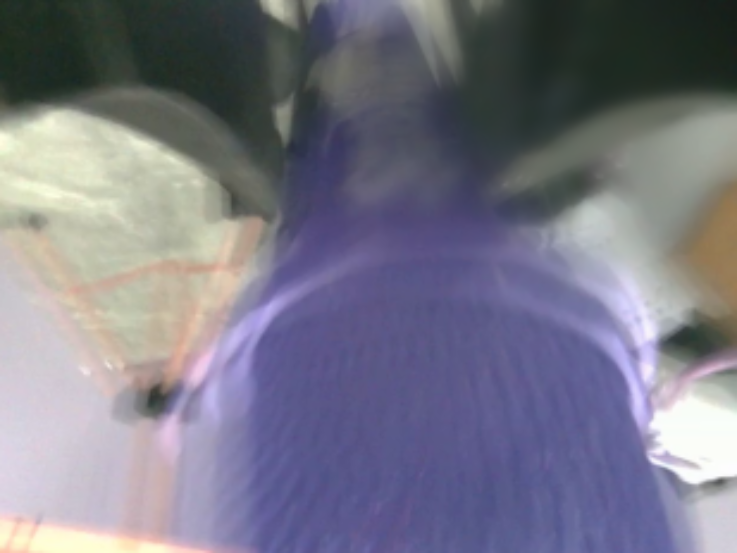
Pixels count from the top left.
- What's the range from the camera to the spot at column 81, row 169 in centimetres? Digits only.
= 61.4
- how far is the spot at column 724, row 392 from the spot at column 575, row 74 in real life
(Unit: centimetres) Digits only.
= 38.8
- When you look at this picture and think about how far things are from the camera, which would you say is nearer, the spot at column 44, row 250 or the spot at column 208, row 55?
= spot at column 208, row 55
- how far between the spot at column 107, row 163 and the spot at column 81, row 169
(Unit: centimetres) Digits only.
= 3.2
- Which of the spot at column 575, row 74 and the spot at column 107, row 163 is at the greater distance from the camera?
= spot at column 107, row 163
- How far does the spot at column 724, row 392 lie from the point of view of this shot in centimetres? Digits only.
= 37.3
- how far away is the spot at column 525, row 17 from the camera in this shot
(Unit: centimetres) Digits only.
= 10.2
